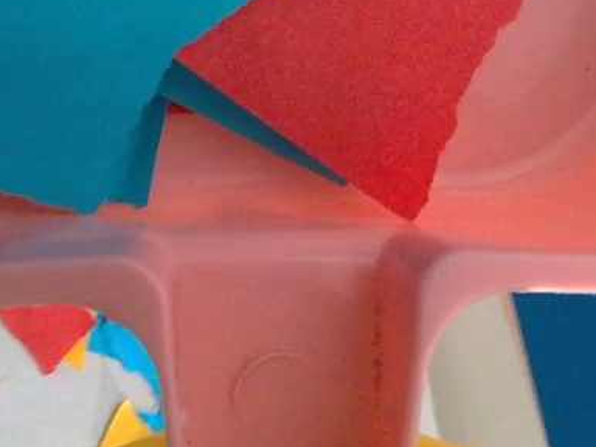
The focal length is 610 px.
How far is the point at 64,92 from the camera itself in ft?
0.25

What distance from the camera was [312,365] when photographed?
6.3cm

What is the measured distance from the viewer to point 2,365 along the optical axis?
36.5cm

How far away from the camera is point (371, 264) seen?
63 millimetres

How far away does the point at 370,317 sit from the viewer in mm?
63

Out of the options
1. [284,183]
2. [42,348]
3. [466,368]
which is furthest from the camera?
[466,368]

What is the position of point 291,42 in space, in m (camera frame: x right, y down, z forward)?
(-0.001, -0.022, 0.074)

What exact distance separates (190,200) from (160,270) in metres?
0.02

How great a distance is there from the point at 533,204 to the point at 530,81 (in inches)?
0.76

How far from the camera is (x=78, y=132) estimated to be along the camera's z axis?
0.08m

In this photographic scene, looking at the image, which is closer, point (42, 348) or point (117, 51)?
point (117, 51)

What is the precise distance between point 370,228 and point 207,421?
2.7 centimetres

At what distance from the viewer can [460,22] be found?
75 millimetres

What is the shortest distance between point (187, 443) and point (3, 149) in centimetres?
4.3

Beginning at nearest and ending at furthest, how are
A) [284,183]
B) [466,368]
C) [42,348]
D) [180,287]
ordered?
[180,287]
[284,183]
[42,348]
[466,368]

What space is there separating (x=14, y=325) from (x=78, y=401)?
0.222 ft

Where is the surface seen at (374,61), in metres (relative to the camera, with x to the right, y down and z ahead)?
(0.009, -0.020, 0.075)

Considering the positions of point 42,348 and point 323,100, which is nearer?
point 323,100

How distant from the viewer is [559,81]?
90 millimetres

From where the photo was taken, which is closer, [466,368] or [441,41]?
[441,41]

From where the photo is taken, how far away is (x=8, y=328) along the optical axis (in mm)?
375

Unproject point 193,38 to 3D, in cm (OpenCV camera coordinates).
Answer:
(-1.3, -2.3, 7.5)

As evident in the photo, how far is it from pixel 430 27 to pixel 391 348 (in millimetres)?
39
